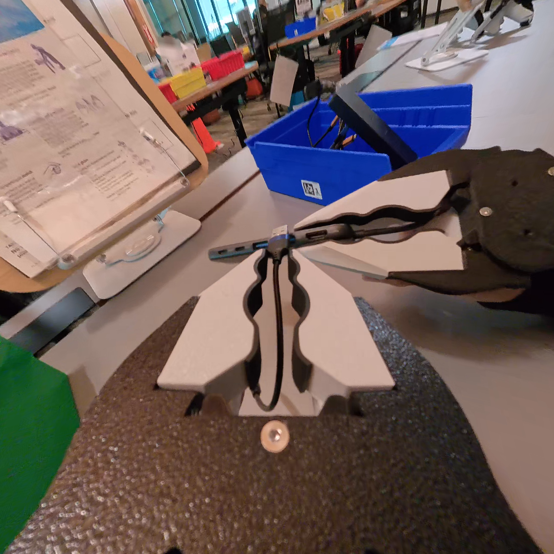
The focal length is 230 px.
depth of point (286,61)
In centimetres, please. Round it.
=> ~277 cm.
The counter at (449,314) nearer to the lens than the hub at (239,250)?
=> No.
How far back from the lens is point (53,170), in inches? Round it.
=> ~12 in.
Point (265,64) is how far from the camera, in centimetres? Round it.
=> ~333 cm.
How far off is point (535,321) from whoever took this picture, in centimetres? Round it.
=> ~21 cm.
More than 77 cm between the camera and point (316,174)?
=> No.
